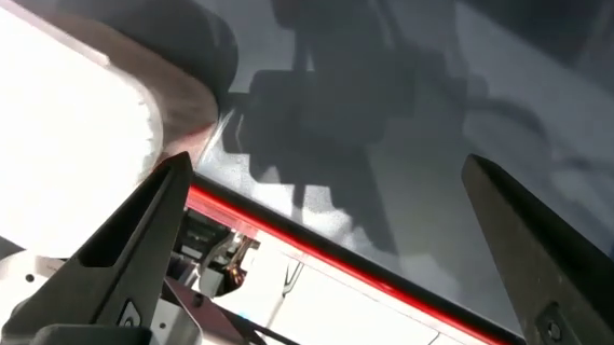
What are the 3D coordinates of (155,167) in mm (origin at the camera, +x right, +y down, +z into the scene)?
(-50, -2, 115)

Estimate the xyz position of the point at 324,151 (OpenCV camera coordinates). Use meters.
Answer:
(0.009, -0.011, 0.185)

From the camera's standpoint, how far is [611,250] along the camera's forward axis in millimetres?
195

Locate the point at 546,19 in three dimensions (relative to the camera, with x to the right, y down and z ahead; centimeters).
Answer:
(11.1, -7.1, 16.6)

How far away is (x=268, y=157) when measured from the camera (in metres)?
0.187

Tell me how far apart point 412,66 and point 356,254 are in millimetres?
105

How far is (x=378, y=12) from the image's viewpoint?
0.546 ft

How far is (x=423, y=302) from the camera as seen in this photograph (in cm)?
20.8

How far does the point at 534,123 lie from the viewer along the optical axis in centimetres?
17.9

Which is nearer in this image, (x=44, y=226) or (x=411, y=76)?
(x=44, y=226)

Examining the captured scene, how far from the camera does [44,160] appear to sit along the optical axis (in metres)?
0.112

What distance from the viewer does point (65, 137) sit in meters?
0.109

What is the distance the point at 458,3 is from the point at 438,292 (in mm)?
154

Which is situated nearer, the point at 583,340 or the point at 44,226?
the point at 583,340

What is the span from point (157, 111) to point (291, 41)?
8.5cm

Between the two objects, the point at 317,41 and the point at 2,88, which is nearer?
the point at 2,88

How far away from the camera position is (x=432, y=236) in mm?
196

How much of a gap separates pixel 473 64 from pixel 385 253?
0.108 meters

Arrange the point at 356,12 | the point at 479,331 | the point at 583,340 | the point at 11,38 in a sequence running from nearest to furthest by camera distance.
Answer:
the point at 583,340, the point at 11,38, the point at 356,12, the point at 479,331

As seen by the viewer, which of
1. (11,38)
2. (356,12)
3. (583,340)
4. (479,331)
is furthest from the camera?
(479,331)

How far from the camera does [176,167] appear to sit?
0.369 feet

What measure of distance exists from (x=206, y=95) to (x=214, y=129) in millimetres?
19
